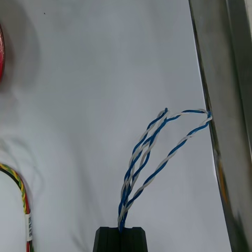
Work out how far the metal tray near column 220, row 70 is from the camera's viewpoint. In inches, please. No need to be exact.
Around 5 in.

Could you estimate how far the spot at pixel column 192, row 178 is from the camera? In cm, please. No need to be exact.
Around 16 cm.

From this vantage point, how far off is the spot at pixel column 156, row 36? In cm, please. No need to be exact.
Around 14 cm.

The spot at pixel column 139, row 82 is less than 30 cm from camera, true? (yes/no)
Yes.

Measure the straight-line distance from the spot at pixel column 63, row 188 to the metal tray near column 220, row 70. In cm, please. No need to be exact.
Around 14 cm.

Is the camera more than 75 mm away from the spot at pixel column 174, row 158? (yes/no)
Yes.

